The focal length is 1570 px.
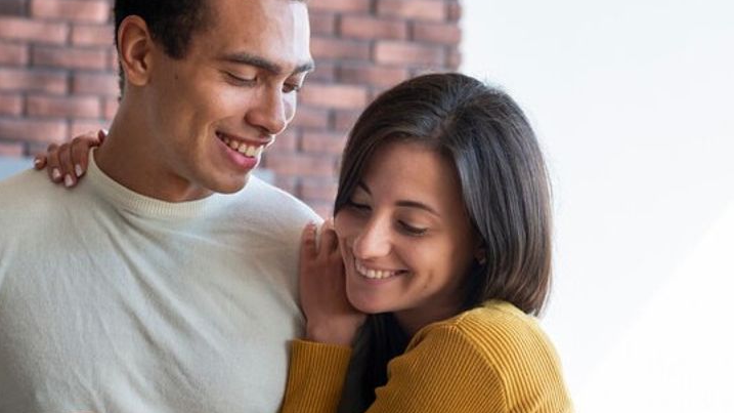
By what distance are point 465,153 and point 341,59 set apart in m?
3.19

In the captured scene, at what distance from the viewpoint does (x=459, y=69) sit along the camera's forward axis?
17.3 feet

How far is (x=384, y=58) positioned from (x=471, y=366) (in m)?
3.38

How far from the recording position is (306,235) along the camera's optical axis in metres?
2.00

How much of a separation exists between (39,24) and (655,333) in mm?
2371

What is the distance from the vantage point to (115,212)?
1.93 metres

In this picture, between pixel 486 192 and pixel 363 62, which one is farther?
pixel 363 62

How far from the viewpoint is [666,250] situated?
5.58 meters

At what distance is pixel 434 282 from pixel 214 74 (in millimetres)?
371

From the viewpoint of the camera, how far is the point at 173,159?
1.89 metres

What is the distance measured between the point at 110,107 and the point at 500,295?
306cm

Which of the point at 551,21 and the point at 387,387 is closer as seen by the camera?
the point at 387,387

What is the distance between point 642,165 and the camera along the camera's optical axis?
558 cm

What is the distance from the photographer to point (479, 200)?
6.29ft

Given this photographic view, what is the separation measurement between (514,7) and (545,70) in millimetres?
239

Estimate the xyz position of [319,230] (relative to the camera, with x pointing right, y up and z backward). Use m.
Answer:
(-0.06, -0.03, -2.02)

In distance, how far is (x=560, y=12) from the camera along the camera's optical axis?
549 cm

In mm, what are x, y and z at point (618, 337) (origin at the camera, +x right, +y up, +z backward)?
(871, -455, -5496)

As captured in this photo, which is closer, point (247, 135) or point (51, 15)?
point (247, 135)

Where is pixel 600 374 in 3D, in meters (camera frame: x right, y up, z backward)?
(0.80, -0.58, -5.46)

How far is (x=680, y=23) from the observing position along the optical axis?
5645 millimetres
